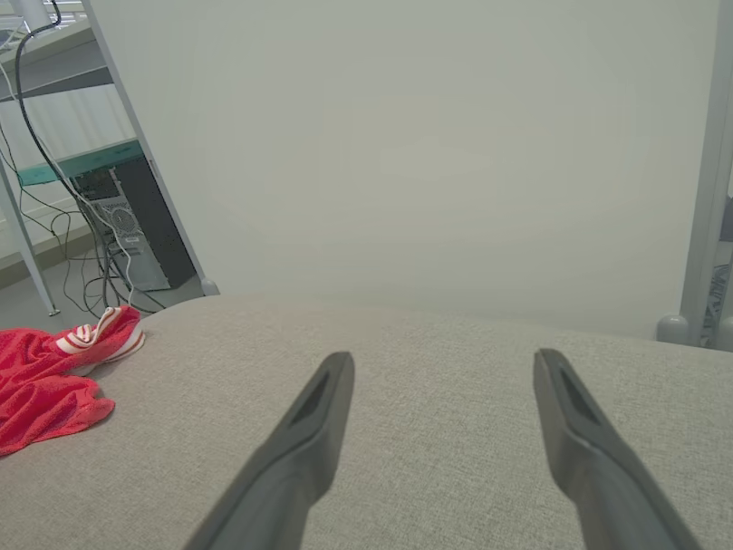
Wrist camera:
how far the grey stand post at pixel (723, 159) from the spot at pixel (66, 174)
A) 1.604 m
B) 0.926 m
A)
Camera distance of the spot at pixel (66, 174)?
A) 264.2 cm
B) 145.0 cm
B)
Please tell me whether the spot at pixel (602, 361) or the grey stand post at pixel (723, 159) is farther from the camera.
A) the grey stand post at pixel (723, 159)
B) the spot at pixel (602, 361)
A)
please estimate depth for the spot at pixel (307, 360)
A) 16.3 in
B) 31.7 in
A)
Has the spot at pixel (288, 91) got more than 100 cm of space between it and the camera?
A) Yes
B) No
B)
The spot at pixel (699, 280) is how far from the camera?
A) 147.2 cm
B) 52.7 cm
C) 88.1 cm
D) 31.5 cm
B)
